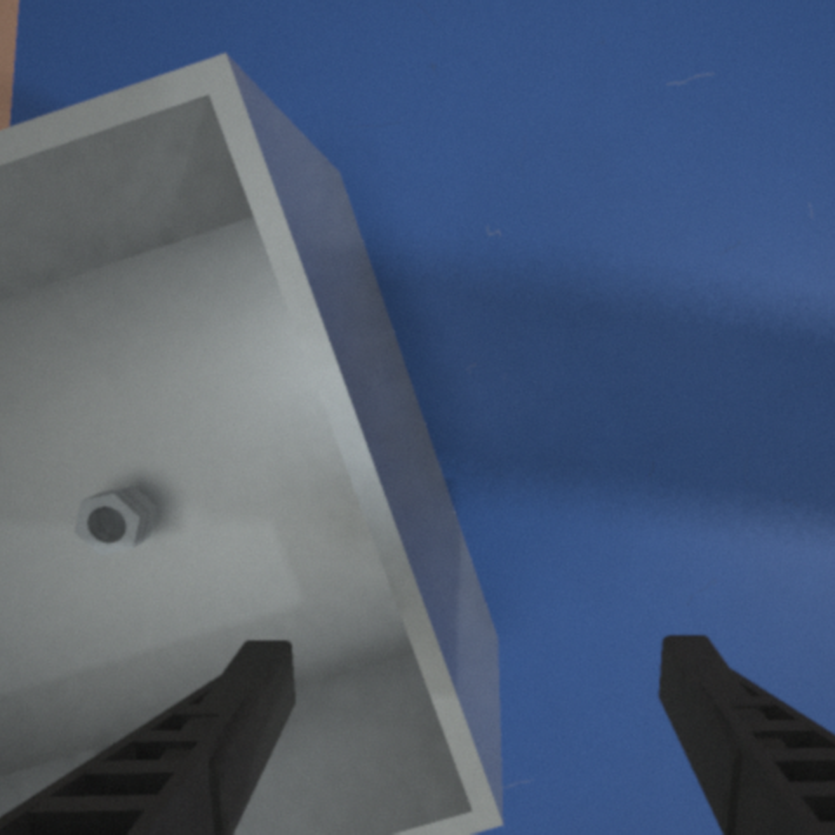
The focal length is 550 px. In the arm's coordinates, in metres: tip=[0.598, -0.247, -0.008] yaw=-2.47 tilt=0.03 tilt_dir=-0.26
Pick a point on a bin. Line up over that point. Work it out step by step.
Bin: pixel (225, 430)
Where the gripper would land: (482, 541)
Gap right in the image ≈ -0.071 m
Gap up in the image ≈ 0.034 m
Image right, in the arm's axes = (cos(yaw), sin(yaw)) = (cos(-2.47), sin(-2.47)) = (-0.783, -0.622)
Image up, in the arm's axes = (-sin(yaw), cos(yaw)) = (0.622, -0.783)
Move = gap right × image right + gap up × image up = -0.071 × (-0.783, -0.622) + 0.034 × (0.622, -0.783) = (0.077, 0.018) m
Target = tip + move = (0.598, -0.247) + (0.077, 0.018) = (0.675, -0.229) m
Length of the move = √(0.077² + 0.018²) = 0.079 m
Lined up already (within 0.02 m)? 0.079 ≥ 0.02, so no
